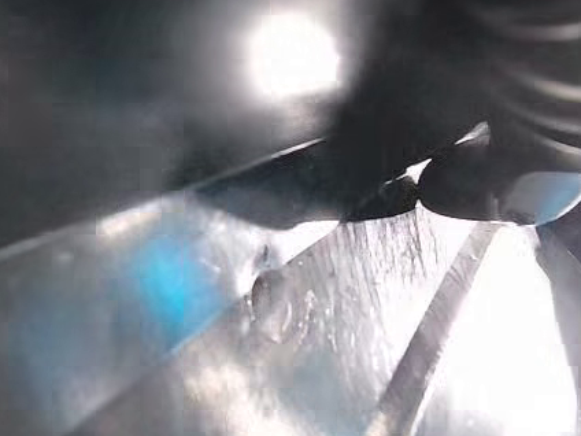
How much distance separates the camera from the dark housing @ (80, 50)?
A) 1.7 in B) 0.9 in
A
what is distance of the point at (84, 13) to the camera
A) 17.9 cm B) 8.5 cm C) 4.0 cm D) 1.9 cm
C
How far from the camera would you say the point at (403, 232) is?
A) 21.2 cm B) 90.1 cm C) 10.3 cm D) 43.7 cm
C
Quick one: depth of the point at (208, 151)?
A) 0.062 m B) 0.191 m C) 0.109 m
A
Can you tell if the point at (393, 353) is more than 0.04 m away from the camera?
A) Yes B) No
A
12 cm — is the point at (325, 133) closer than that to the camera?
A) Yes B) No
A
